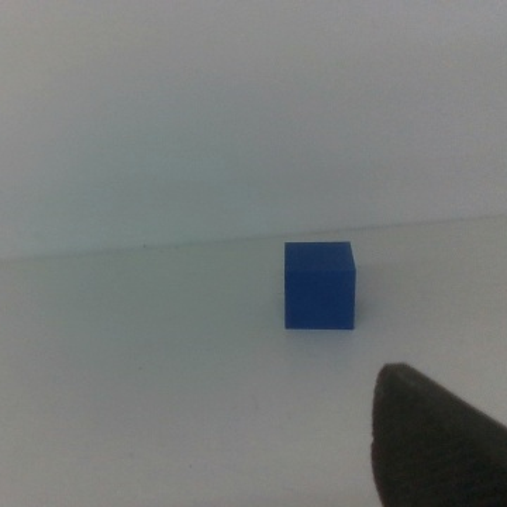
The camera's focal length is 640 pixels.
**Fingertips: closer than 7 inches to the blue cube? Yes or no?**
No.

